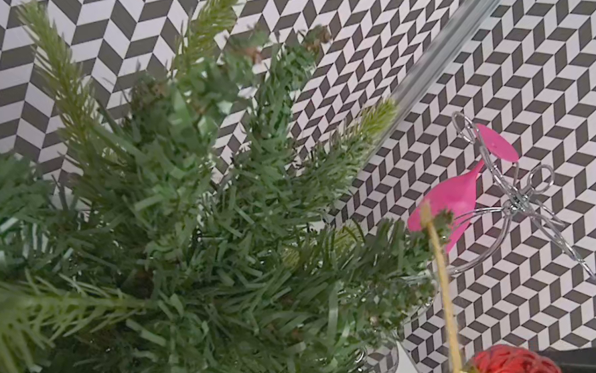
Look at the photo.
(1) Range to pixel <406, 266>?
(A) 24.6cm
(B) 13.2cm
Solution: (B) 13.2cm
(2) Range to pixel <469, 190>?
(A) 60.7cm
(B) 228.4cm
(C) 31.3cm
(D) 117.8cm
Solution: (A) 60.7cm
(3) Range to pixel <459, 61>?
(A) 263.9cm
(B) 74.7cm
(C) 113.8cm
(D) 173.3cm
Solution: (B) 74.7cm
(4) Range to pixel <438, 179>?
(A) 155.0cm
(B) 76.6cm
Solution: (B) 76.6cm
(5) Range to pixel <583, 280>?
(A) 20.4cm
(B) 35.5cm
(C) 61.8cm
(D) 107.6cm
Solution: (C) 61.8cm
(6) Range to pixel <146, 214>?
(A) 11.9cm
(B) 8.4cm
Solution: (A) 11.9cm
